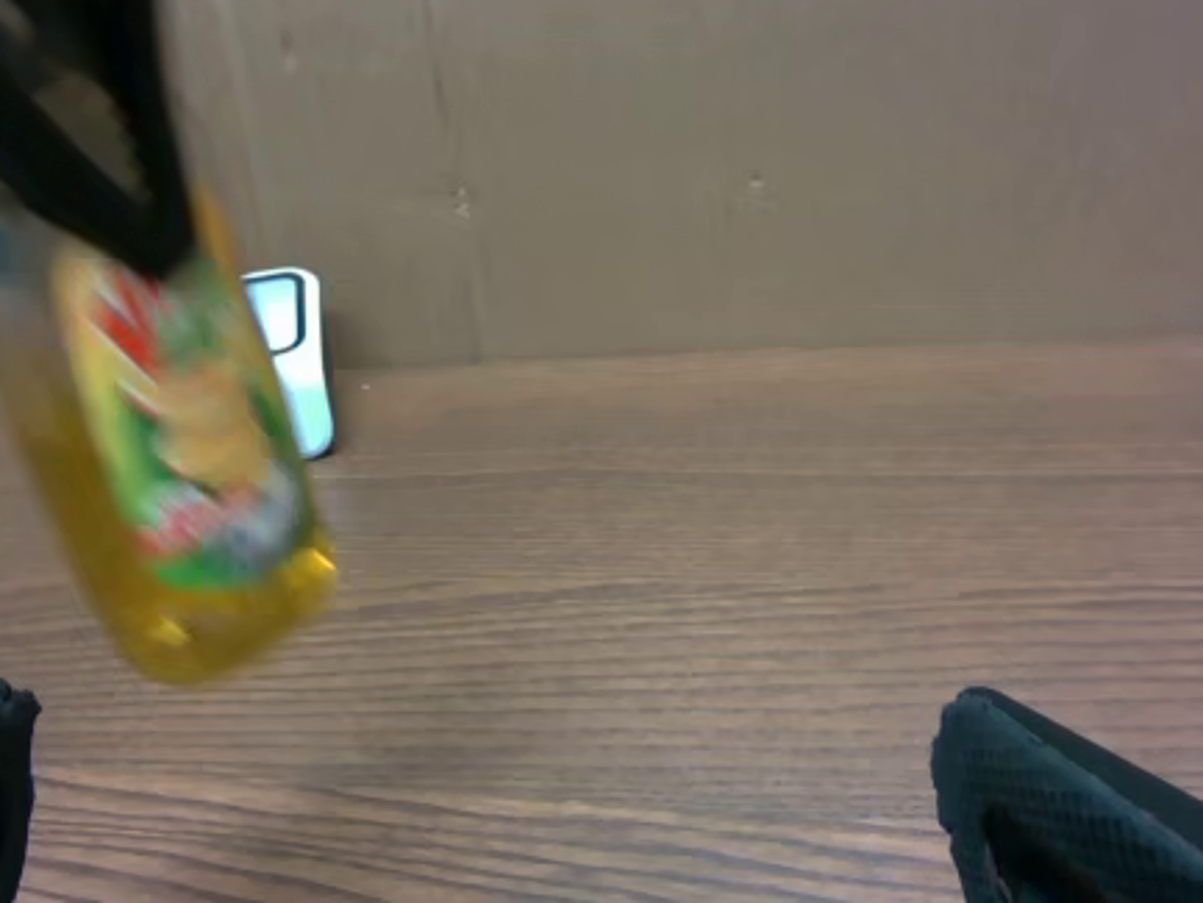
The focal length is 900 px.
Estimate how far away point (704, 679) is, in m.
0.347
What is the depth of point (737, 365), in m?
0.598
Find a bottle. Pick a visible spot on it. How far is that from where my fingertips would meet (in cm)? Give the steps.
Where the fingertips would meet: pixel (504, 729), depth: about 9.5 cm
Bottle: pixel (134, 379), depth: about 18.5 cm
Ahead = object depth - fingertip depth = 18.5 - 9.5 = 9.0 cm
Right of the fingertips: about -7.6 cm
Down from the fingertips: about -3.9 cm
Distance = sqrt(ahead^2 + right^2 + down^2) = sqrt(9.0^2 + (-7.6)^2 + (-3.9)^2) = 12.4 cm
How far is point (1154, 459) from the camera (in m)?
0.436
